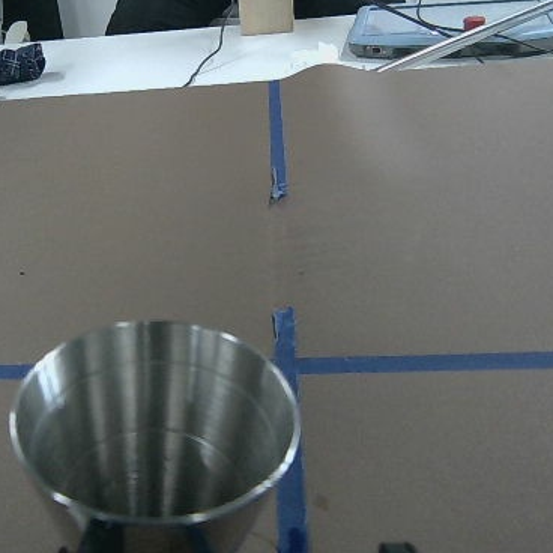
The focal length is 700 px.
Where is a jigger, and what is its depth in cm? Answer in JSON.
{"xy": [154, 432], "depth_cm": 21.4}
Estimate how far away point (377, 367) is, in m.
0.292
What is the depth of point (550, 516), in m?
0.221
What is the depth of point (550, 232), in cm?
37.0
